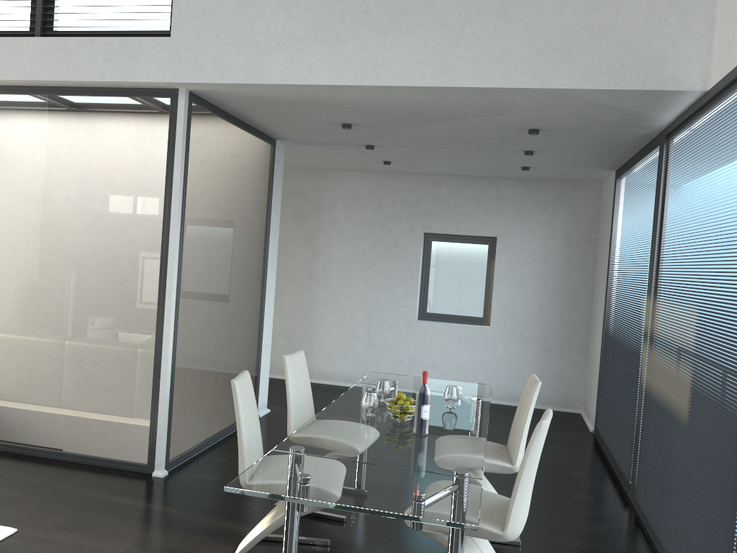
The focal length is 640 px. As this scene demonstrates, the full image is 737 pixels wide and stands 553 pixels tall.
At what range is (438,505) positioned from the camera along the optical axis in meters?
2.35

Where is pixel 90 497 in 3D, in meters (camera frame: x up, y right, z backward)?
(-1.39, -1.75, -4.02)

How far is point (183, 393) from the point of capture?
15.5 feet

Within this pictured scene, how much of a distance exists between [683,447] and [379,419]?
167cm

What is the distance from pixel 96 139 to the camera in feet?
14.9

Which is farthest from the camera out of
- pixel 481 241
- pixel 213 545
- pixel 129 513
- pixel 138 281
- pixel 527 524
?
pixel 481 241

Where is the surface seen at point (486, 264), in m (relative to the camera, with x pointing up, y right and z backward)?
(0.15, 1.45, -7.89)

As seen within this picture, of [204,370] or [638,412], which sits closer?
[638,412]

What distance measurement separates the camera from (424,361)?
25.8 ft

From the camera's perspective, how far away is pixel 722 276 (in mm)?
3191

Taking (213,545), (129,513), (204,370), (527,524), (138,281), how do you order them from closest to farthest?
(213,545) → (129,513) → (527,524) → (138,281) → (204,370)

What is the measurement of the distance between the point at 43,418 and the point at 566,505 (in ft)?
12.5

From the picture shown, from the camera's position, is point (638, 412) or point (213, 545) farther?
point (638, 412)

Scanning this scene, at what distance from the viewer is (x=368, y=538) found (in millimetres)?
3711

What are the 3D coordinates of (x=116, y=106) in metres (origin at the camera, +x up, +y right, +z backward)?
(1.20, -1.78, -4.51)

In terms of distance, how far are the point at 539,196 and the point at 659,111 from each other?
3.44m

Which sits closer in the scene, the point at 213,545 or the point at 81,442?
the point at 213,545

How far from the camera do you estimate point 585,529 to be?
4.08 meters

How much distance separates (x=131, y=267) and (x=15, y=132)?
1.36m

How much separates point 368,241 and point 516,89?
14.1ft

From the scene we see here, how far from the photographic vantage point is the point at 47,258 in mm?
4646

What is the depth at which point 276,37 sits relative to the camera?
4.10 m

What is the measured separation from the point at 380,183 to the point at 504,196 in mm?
1528
